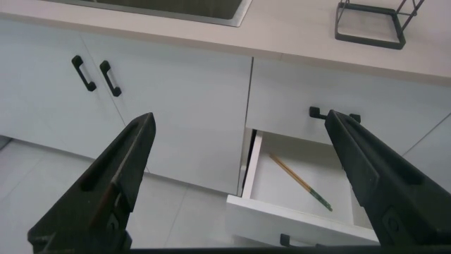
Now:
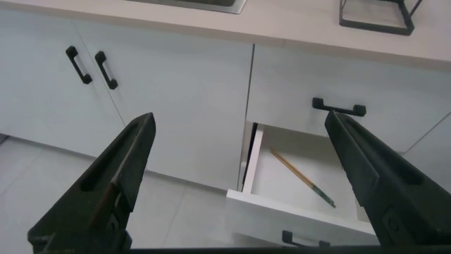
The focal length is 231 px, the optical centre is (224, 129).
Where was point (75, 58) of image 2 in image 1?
[80, 66]
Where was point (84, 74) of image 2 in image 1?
[88, 82]
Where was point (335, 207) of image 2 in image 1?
[331, 210]
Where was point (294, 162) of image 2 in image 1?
[292, 167]
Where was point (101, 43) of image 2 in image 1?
[106, 53]
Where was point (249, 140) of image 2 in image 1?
[249, 145]
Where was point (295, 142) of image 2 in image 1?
[294, 147]
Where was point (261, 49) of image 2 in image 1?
[259, 62]
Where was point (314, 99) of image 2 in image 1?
[311, 108]
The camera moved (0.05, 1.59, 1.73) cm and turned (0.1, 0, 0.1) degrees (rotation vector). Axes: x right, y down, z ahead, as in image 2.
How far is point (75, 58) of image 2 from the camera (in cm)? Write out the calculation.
Match in image 1: (80, 66)
Lens distortion: small
Corrected for the turn = (80, 66) rotated by (-0.1, 0, -0.1) degrees = (80, 67)
Disparity in y = 67 - 58 = 9 px, too small to triangulate
Depth by eye ≈ 51.8 cm
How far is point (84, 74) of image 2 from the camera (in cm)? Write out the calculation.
Match in image 1: (88, 82)
Lens distortion: small
Corrected for the turn = (88, 82) rotated by (-0.1, 0, -0.1) degrees = (88, 83)
Disparity in y = 83 - 74 = 9 px, too small to triangulate
Depth by eye ≈ 55.2 cm
